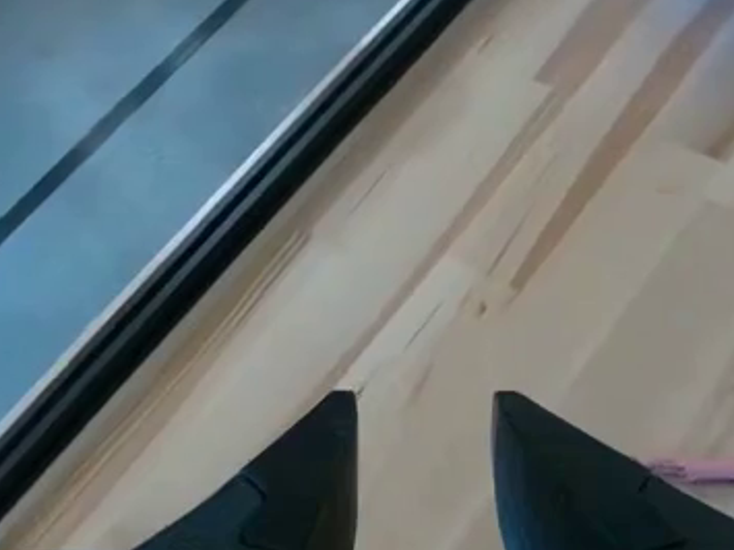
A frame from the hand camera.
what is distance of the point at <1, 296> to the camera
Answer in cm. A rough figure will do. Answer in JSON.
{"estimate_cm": 162}

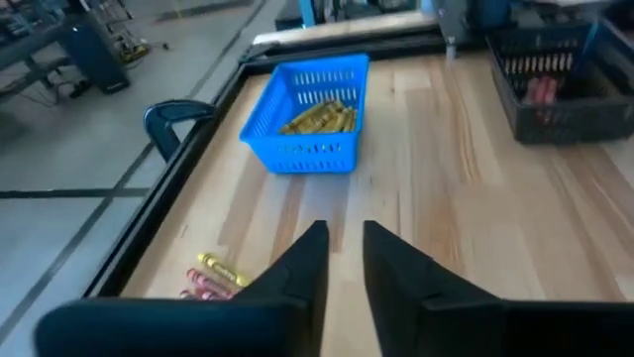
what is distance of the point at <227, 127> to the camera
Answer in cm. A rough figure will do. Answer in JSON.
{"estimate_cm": 43}

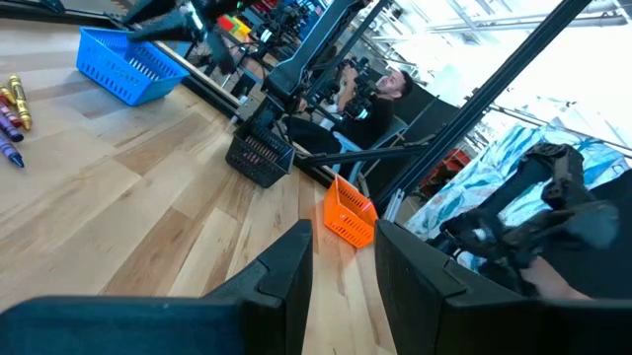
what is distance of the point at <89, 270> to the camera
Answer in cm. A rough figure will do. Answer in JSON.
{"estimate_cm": 24}

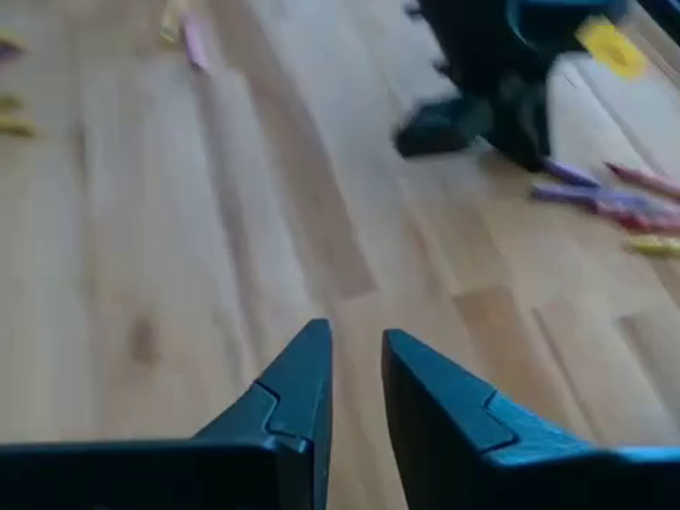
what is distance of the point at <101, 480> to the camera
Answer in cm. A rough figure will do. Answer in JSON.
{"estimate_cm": 3}

